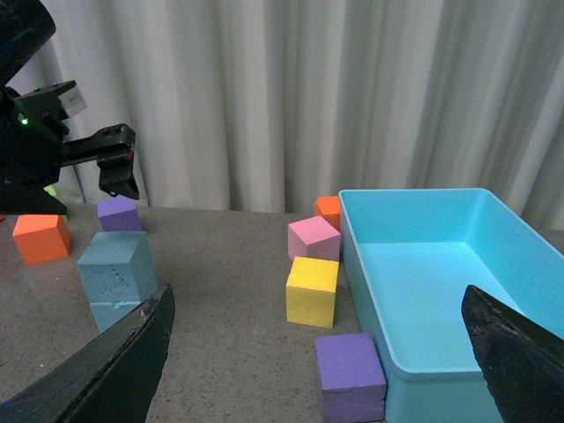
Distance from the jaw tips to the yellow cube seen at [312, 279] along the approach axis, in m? 0.254 m
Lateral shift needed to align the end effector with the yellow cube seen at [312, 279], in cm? 2.7 cm right
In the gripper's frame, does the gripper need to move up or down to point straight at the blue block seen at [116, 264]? down
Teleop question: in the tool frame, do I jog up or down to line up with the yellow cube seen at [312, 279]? down
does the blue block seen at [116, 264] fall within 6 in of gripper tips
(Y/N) N
